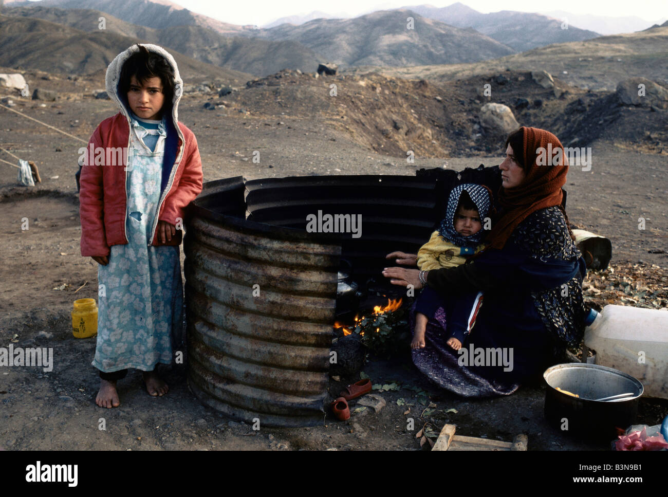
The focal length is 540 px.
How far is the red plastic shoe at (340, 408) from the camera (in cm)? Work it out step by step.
Edge pixels: (337, 397), (345, 420)
Real size across the line of sight ≈ 13.0 cm
Apparent size = sqrt((345 - 337)^2 + (420 - 397)^2) = 24 px
Distance = focal length * real size / apparent size = 540 * 13.0 / 24 = 292.5 cm
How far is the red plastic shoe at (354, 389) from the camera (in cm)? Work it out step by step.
Edge pixels: (341, 396), (371, 383)
Real size across the line of sight ≈ 19.4 cm
Apparent size = sqrt((371 - 341)^2 + (396 - 383)^2) = 33 px
Distance = focal length * real size / apparent size = 540 * 19.4 / 33 = 317.5 cm
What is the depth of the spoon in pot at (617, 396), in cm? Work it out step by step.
Edge pixels: (596, 400), (634, 394)
Real size across the line of sight ≈ 19.4 cm
Apparent size = sqrt((634 - 596)^2 + (400 - 394)^2) = 38 px
Distance = focal length * real size / apparent size = 540 * 19.4 / 38 = 275.7 cm
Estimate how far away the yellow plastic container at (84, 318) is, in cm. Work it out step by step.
Edge pixels: (84, 298), (84, 338)
Real size across the line of sight ≈ 27.5 cm
Apparent size = 338 - 298 = 40 px
Distance = focal length * real size / apparent size = 540 * 27.5 / 40 = 371.2 cm
